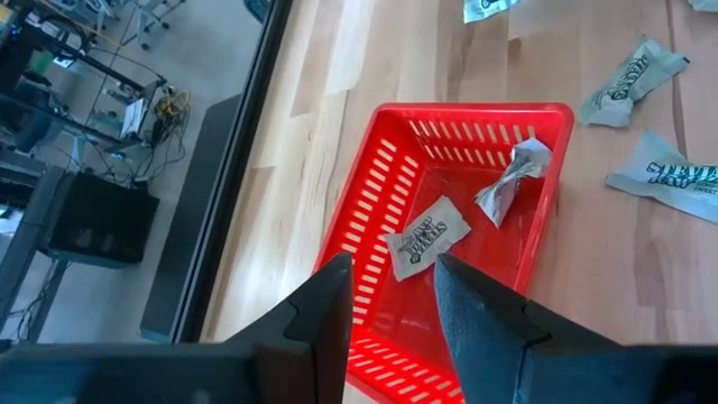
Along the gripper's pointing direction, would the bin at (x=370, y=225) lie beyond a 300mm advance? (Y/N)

N

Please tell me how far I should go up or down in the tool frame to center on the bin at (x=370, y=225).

down 36mm

